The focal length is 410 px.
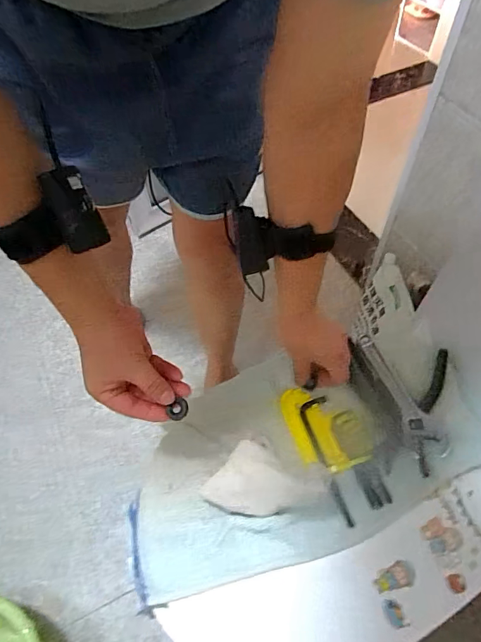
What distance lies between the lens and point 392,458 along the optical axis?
19.11 inches

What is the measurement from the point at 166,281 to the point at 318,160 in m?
0.891

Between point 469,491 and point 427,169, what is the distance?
1.887 ft

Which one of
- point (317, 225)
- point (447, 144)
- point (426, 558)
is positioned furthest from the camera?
point (447, 144)

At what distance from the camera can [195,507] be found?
1.574 ft

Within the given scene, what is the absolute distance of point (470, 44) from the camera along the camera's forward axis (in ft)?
2.021

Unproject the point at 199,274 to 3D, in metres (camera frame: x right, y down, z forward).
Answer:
(-0.070, -0.080, 0.704)

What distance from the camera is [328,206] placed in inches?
15.03

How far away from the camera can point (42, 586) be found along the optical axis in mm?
765

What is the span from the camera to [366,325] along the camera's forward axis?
0.937m

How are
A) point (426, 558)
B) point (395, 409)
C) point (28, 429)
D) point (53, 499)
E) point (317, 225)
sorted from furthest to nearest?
1. point (28, 429)
2. point (53, 499)
3. point (395, 409)
4. point (426, 558)
5. point (317, 225)

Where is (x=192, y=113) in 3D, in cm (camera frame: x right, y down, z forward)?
(-5.6, -24.2, 47.6)

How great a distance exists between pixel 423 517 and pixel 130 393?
35.3cm

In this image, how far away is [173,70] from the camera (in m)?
0.450

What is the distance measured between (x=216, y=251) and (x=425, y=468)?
0.440 metres

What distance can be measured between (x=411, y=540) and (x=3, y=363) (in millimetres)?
997

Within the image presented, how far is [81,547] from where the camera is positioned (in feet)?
2.674

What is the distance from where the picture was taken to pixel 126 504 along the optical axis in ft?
2.870

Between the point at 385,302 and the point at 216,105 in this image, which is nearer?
the point at 216,105

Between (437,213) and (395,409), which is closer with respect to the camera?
(395,409)

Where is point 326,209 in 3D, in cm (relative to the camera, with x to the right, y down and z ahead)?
(8.0, -10.4, 38.3)

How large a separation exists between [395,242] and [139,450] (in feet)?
2.417
